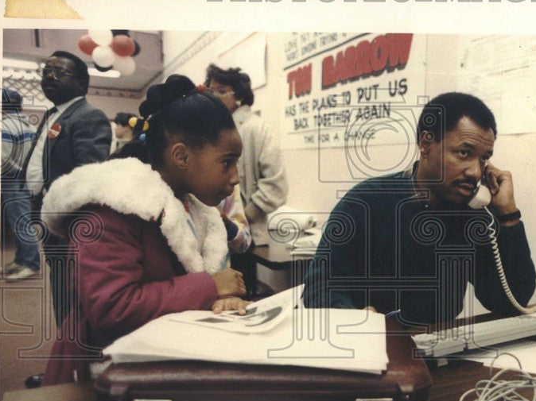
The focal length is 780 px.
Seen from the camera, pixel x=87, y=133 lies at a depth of 1.23 meters.
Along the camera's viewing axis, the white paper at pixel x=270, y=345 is 1.22 meters out.
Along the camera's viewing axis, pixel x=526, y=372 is 1.25 meters out.
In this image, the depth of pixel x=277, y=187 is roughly 1.24 meters.
